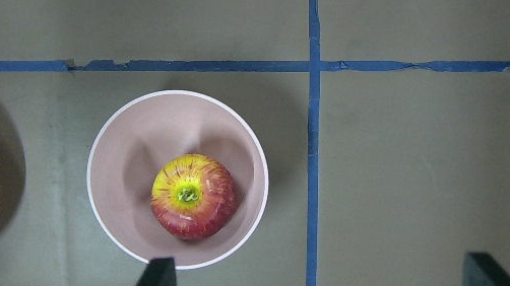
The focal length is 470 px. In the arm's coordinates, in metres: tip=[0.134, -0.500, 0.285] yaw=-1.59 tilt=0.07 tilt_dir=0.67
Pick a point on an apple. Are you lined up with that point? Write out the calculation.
Apple: at (192, 197)
Where the gripper would land: (309, 146)
Error right in the image ≈ -0.097 m
Error up in the image ≈ -0.032 m
Image right, in the arm's axes = (cos(yaw), sin(yaw)) = (cos(-1.59), sin(-1.59)) = (-0.019, -1.000)
Image up, in the arm's axes = (-sin(yaw), cos(yaw)) = (1.000, -0.019)
Move = error right * image right + error up * image up = -0.097 * (-0.019, -1.000) + (-0.032) * (1.000, -0.019) = (-0.030, 0.098) m
Goal = tip + move = (0.134, -0.500) + (-0.030, 0.098) = (0.104, -0.402) m
Distance to move = sqrt((-0.030)^2 + 0.098^2) = 0.102 m
Lined up (within 0.02 m)? 0.102 >= 0.02, so no
